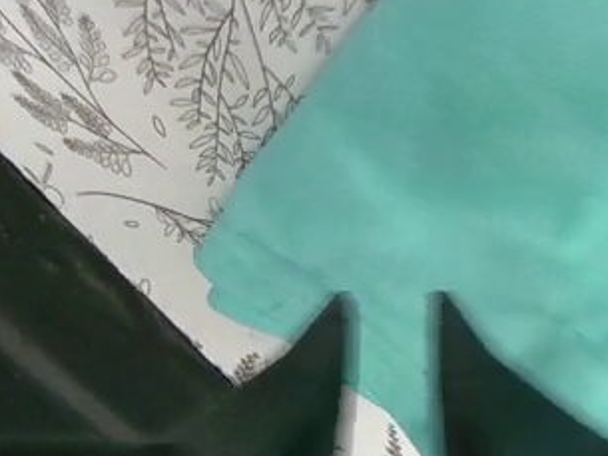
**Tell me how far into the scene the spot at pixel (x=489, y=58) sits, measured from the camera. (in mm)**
160 millimetres

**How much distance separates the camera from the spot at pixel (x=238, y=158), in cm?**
20.2 centimetres

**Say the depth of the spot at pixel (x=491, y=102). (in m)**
0.165 metres

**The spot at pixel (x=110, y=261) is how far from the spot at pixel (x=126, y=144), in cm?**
4.1 centimetres

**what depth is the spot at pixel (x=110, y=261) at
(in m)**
0.235 metres

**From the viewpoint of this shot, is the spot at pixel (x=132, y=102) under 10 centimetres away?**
No

